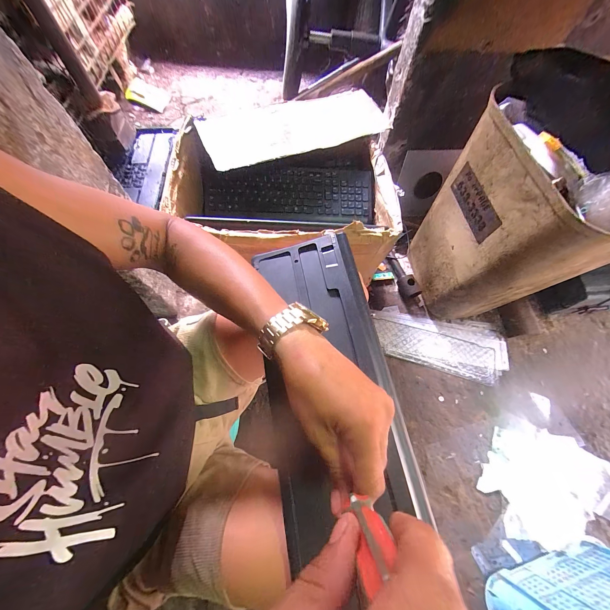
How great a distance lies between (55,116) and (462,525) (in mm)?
1164

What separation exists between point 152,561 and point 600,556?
0.907 meters

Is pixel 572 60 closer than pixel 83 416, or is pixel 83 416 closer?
pixel 83 416

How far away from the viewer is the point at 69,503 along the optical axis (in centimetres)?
22.7

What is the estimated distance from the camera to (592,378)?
2.549 feet

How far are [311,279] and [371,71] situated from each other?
3.234ft

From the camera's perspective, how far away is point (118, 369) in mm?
277

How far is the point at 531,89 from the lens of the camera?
1.478 ft

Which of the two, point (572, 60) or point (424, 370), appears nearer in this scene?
point (572, 60)

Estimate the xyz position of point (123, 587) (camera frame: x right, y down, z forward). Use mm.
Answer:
(-229, 356, 325)

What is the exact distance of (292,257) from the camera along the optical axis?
0.378 meters

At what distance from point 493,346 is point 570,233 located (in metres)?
0.525

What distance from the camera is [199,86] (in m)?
1.004

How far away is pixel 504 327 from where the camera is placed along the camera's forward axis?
32.47 inches

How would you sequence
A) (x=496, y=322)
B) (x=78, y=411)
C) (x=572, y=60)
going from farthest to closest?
(x=496, y=322)
(x=572, y=60)
(x=78, y=411)

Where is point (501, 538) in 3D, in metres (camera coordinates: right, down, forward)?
(0.483, 0.575, 0.634)

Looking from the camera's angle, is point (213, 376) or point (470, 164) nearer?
point (213, 376)

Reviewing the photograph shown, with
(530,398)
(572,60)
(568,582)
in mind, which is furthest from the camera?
(530,398)

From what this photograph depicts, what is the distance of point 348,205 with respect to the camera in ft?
2.192

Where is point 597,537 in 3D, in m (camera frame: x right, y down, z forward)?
(0.725, 0.576, 0.638)

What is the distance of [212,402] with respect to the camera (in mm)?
452

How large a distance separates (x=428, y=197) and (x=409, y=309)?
423 millimetres

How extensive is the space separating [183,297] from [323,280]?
0.605 m
